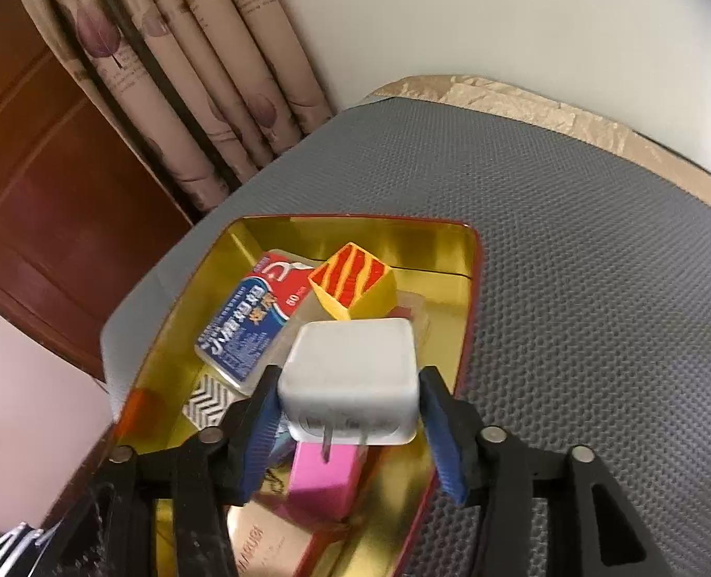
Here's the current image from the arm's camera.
**Work out how far the surface at (404, 481) is from the camera's viewpoint. Answer in a sentence.**
Measured from the camera, the surface at (404, 481) is 0.137 m away.

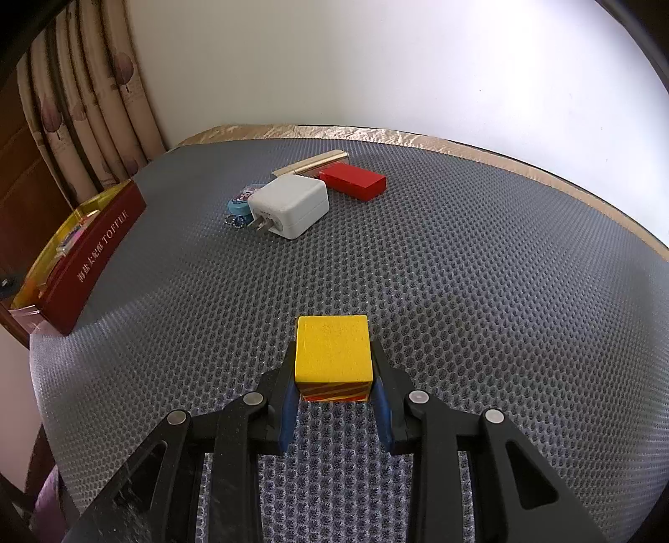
**Work out how far the surface at (232, 454) is from the camera's viewpoint. Answer in a sentence.**
Measured from the camera, the surface at (232, 454) is 0.053 m away.

